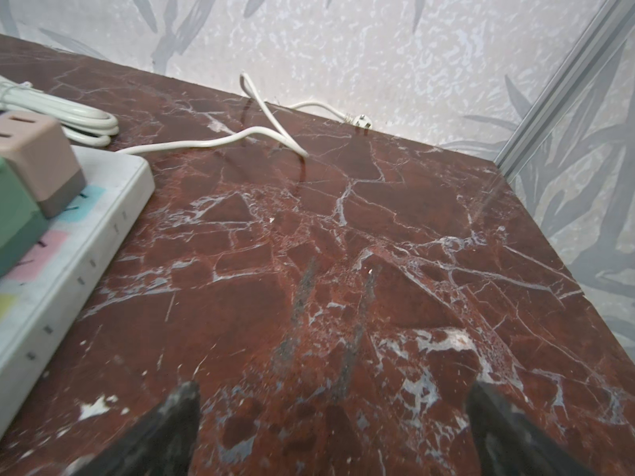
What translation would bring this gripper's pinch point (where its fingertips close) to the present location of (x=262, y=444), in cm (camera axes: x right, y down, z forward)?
(-3.2, 5.3, 5.2)

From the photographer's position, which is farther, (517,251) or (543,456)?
(517,251)

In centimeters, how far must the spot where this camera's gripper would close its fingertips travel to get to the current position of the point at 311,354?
9.1

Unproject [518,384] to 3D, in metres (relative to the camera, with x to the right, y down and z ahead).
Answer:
(0.152, 0.103, 0.195)

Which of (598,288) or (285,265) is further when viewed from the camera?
(598,288)

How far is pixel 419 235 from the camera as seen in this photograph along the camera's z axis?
11.26 inches

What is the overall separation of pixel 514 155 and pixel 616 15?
18.4 cm

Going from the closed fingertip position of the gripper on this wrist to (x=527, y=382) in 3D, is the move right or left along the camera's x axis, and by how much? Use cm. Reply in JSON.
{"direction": "right", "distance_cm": 15.8}

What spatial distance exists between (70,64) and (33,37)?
12.5cm

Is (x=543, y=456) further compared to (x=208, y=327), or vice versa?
(x=208, y=327)

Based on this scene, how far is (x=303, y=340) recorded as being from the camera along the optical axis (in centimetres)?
18.7

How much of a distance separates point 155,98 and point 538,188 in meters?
0.583

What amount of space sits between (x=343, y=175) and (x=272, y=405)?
24.6cm

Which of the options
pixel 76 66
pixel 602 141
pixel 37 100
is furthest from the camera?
pixel 76 66

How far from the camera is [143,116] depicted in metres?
0.329

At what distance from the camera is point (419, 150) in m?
0.423

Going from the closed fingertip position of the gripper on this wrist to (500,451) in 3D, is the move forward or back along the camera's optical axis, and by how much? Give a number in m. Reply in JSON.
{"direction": "back", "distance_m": 0.019}

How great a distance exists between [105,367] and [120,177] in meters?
0.126

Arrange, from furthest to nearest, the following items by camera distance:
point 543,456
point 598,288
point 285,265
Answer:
point 598,288 → point 285,265 → point 543,456

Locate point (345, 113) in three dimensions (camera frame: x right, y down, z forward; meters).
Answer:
(0.047, -0.198, 0.456)

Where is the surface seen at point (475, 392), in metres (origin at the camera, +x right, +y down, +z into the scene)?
(0.053, 0.048, 0.087)

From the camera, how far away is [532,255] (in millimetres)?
304

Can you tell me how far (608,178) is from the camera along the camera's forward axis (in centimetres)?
32.6

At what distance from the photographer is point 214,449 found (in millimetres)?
141

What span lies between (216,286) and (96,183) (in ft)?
0.363

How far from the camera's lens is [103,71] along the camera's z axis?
379 millimetres

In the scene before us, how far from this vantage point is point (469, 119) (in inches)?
17.66
